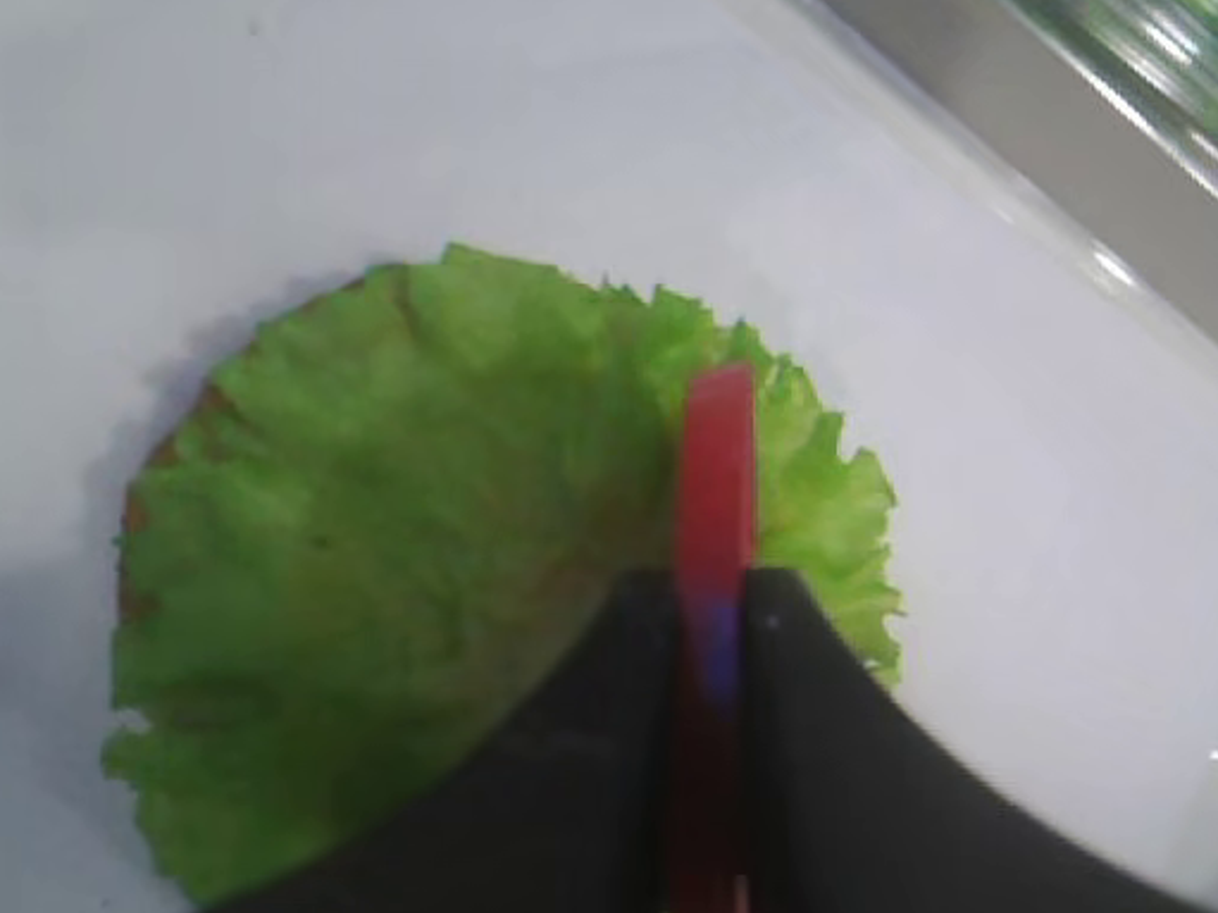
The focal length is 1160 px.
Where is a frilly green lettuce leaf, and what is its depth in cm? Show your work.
Pixel: (401, 551)
Edge pixels: (112, 642), (840, 413)
Span in pixels = √((840 − 112)² + (642 − 413)²) = 763 px
Real span ≈ 10.9 cm
Depth = focal length × real span ÷ span in pixels = 1160 × 10.9 ÷ 763 = 16.6 cm
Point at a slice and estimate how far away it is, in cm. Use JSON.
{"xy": [713, 501], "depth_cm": 11.9}
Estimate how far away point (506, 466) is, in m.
0.176
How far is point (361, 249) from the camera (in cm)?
19.0
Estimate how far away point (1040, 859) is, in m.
0.067
